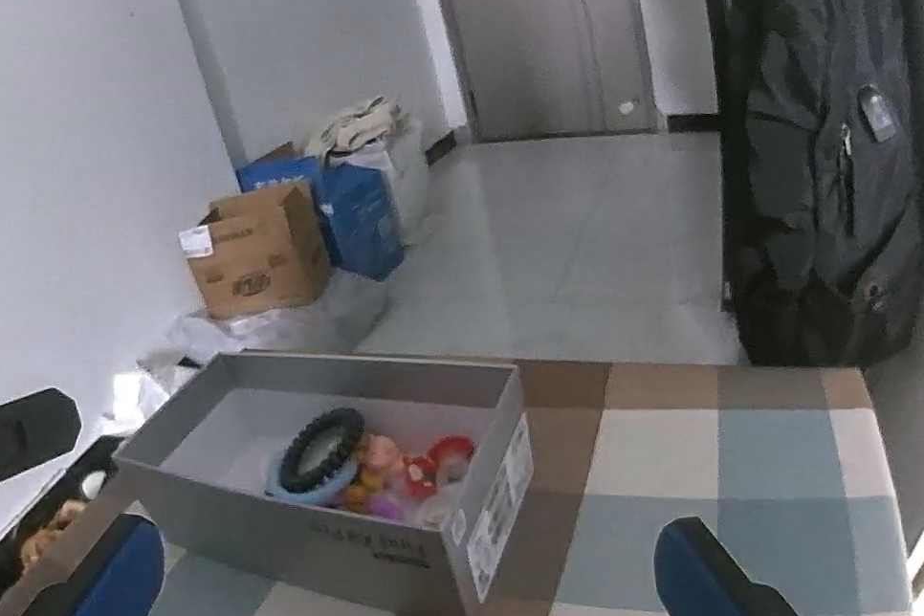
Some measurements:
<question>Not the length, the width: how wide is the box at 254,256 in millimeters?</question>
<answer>292 mm.</answer>
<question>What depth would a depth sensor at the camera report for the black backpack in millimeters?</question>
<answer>337 mm.</answer>
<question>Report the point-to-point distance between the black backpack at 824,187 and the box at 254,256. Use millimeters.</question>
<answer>1039 mm.</answer>
